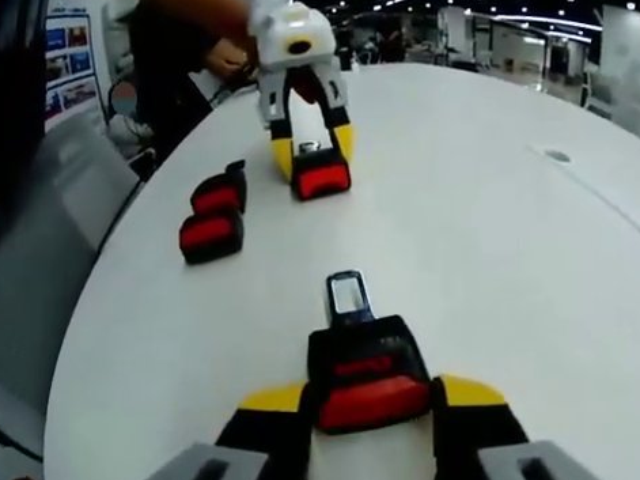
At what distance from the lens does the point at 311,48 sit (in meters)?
0.23

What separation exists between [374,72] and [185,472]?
1.31 metres

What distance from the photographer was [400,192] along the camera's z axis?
0.25 m

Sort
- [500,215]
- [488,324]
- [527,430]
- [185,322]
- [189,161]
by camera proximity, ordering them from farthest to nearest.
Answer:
[189,161]
[500,215]
[185,322]
[488,324]
[527,430]

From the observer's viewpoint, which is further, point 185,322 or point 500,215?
point 500,215

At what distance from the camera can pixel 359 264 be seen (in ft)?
0.62

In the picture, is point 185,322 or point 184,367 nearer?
point 184,367

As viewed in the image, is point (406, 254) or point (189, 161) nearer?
point (406, 254)

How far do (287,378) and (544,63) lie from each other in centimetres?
654.9

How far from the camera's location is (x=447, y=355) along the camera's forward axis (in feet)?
0.41

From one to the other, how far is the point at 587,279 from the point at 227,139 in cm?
57.0

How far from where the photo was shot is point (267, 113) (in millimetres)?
275

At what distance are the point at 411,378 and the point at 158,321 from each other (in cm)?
17.4

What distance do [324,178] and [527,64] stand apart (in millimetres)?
6441

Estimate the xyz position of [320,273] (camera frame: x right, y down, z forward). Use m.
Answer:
(0.000, 0.022, 0.187)

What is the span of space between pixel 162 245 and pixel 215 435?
0.20 metres

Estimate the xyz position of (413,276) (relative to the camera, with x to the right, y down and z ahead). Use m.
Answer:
(0.058, 0.023, 0.170)

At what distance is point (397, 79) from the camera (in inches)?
34.09

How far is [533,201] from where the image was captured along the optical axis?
210mm

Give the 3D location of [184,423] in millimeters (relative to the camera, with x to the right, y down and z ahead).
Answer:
(-77, 94, 118)

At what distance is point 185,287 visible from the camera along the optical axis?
202mm

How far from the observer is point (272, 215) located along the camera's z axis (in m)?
0.26

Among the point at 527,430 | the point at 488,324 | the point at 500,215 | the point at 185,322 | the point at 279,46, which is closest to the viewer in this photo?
the point at 527,430
